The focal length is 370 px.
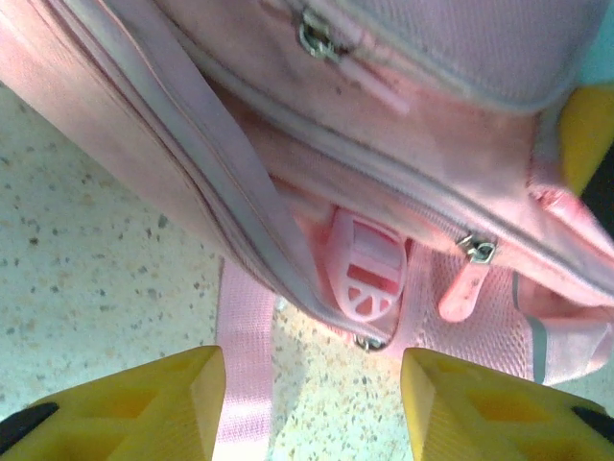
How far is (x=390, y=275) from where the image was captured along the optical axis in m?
0.137

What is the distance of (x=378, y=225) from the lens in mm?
133

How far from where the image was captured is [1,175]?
0.382ft

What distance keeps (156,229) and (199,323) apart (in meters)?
0.043

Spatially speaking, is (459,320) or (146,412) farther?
(459,320)

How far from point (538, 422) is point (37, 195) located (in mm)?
147

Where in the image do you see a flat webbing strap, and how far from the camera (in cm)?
[245,365], 16.6 cm

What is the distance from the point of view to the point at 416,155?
12.0cm

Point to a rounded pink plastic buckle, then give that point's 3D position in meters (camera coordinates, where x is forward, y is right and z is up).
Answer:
[366,274], at (0.132, 0.021, -0.016)

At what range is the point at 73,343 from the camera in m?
0.132

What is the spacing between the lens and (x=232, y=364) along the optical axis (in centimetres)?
16.3

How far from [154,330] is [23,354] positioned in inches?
1.65

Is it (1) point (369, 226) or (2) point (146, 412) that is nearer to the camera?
(2) point (146, 412)

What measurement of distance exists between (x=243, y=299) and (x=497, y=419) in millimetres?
112

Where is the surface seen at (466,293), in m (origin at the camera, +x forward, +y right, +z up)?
(0.151, 0.065, -0.026)

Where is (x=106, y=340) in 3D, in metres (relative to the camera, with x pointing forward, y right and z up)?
(0.137, -0.074, -0.041)

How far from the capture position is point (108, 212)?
133 mm

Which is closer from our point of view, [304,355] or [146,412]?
[146,412]

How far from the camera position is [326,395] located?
19.1cm
